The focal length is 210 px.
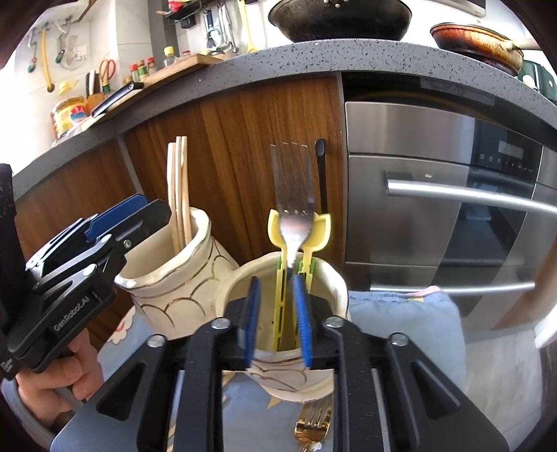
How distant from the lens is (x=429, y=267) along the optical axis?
1.131 feet

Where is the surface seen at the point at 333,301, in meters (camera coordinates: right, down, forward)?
(0.034, 0.044, 0.124)

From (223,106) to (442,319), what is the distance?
415 mm

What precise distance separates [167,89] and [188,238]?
27.0cm

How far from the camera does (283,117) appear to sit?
27.2 centimetres

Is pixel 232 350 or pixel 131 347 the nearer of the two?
pixel 232 350

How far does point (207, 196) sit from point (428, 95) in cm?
43.8

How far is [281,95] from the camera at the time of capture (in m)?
0.253

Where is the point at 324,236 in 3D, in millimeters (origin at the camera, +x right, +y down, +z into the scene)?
(28, 4, 128)

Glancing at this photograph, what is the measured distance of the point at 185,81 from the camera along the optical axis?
0.788ft

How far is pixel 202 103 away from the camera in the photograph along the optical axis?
0.935 feet

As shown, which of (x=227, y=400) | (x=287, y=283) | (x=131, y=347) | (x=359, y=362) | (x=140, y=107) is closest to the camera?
(x=359, y=362)

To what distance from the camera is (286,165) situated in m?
0.136

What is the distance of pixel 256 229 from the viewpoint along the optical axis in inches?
16.40

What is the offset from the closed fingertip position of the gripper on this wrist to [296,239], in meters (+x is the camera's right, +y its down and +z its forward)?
(0.010, -0.031, 0.005)

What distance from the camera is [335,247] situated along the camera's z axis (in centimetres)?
38.2

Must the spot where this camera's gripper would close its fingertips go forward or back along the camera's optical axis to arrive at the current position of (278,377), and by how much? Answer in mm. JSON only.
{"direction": "back", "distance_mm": 25}

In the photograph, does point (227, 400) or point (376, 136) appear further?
point (376, 136)

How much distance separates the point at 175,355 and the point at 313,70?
0.281 metres

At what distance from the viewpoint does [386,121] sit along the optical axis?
232 millimetres

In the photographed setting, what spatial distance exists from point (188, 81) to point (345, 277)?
17.97 inches

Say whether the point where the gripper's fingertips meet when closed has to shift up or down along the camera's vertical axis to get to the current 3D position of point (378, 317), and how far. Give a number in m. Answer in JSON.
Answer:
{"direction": "down", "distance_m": 0.061}

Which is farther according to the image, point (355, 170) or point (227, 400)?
point (355, 170)

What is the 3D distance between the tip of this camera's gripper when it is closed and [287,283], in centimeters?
0.7

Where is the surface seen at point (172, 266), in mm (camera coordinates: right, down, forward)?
(-58, 20, 105)

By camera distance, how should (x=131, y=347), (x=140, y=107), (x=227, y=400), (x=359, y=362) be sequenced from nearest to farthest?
(x=359, y=362) → (x=227, y=400) → (x=131, y=347) → (x=140, y=107)

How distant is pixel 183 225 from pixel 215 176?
233 millimetres
